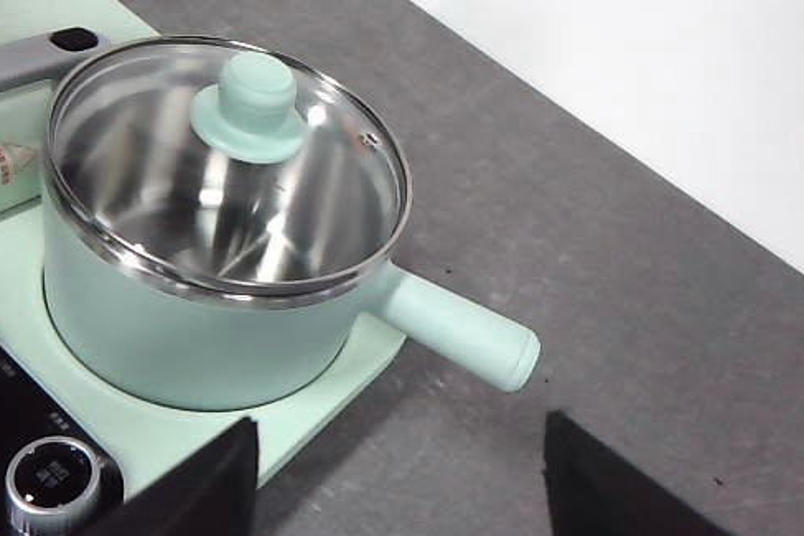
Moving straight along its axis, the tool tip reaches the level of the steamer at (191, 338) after 16.4 centimetres.
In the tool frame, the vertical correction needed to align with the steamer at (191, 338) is 6.5 centimetres down.
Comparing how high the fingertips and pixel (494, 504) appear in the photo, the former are higher.
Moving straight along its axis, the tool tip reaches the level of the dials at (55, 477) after 12.8 centimetres.
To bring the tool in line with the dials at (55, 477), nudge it left.
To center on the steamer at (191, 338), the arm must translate left.
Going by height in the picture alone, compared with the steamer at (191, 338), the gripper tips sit lower.
